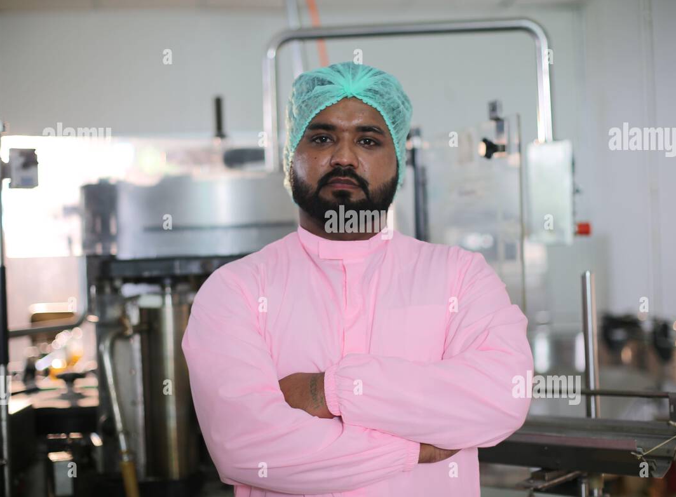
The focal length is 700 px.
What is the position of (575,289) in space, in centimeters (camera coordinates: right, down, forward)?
(121, 21, 350)

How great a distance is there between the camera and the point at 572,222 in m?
1.41

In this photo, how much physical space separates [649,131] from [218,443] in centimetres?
272

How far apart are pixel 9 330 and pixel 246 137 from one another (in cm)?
178

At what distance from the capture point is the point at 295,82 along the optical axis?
1.06 meters

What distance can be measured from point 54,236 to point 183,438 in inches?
20.4

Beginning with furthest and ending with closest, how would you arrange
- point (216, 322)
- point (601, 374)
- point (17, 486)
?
point (601, 374)
point (17, 486)
point (216, 322)

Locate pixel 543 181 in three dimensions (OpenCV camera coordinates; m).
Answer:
(0.42, -0.14, 1.40)

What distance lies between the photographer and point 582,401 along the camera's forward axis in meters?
2.94

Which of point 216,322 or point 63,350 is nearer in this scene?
point 216,322

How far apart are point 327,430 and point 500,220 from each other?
882 millimetres

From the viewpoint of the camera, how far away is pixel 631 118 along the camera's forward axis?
297 cm

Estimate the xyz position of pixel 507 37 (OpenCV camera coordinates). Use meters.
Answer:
(0.82, -1.02, 3.37)

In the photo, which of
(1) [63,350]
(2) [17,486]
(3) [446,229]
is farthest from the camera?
(1) [63,350]

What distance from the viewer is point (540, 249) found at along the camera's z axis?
3424 mm

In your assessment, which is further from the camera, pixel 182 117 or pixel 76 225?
pixel 182 117

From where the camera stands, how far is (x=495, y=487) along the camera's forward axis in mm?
1302

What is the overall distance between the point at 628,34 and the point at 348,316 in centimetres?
248

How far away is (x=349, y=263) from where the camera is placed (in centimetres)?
103

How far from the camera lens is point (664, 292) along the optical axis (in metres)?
2.88

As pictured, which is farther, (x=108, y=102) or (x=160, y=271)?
(x=108, y=102)

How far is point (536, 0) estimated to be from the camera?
9.50 feet

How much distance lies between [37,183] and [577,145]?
2816 millimetres
